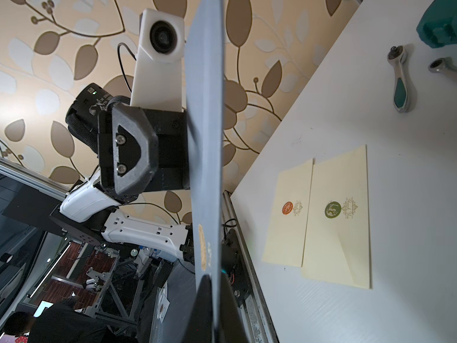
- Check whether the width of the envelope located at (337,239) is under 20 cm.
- yes
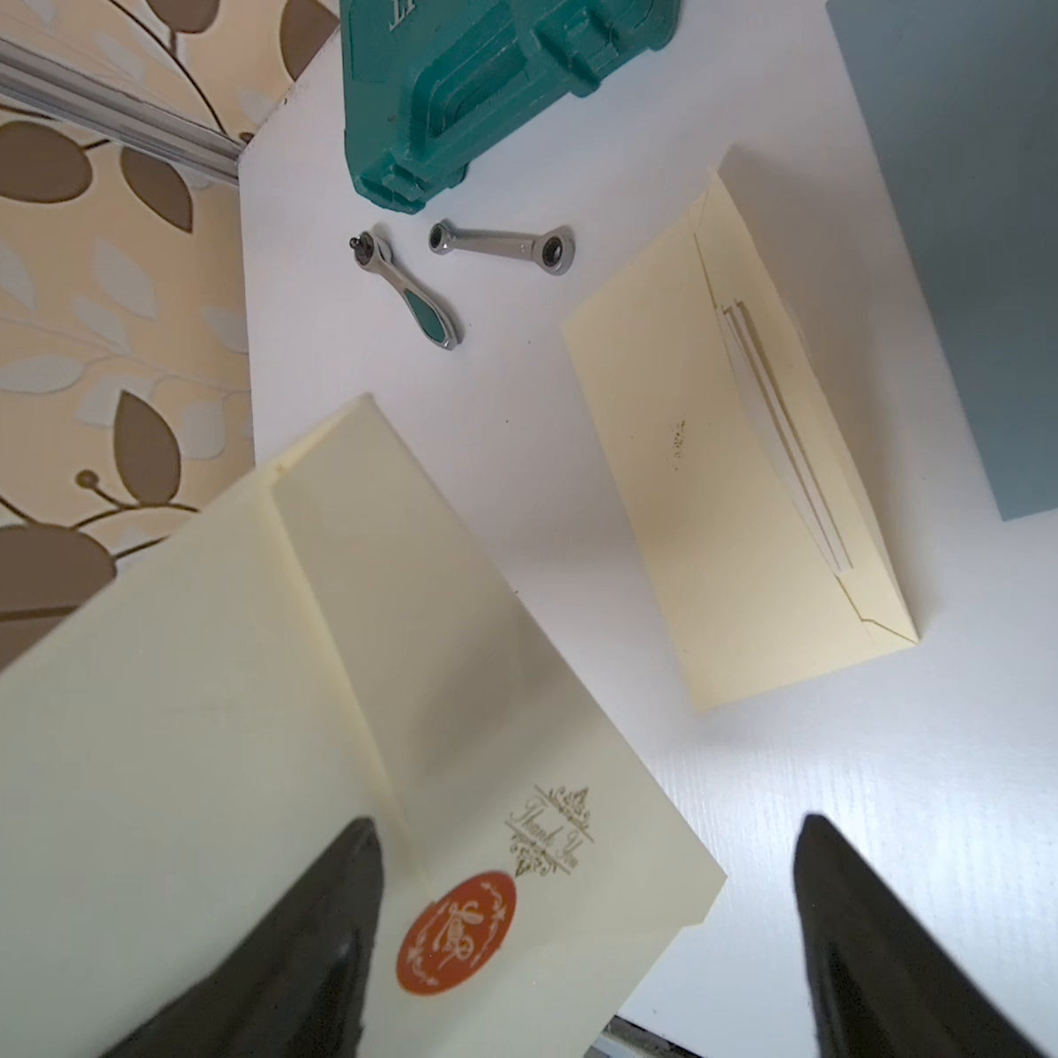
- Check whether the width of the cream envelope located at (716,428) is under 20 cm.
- yes
